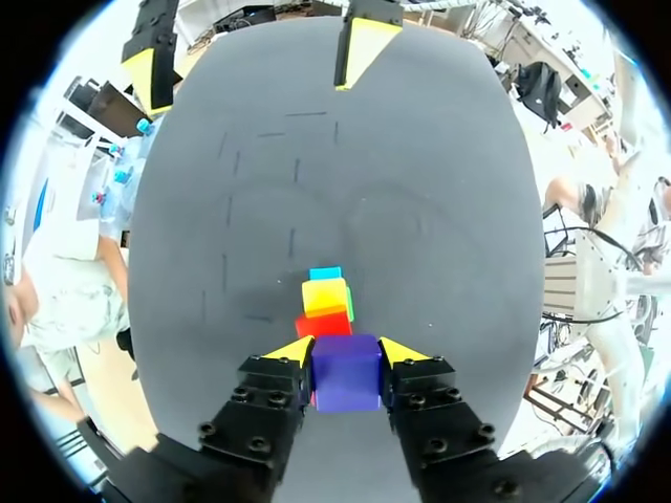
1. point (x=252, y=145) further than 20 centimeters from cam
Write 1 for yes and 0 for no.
1
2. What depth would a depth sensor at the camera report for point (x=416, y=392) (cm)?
6.5
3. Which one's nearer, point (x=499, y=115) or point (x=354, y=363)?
point (x=354, y=363)
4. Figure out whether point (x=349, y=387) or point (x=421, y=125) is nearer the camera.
point (x=349, y=387)
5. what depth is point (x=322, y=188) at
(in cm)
24.7
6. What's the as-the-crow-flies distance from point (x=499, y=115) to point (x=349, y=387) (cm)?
45.9
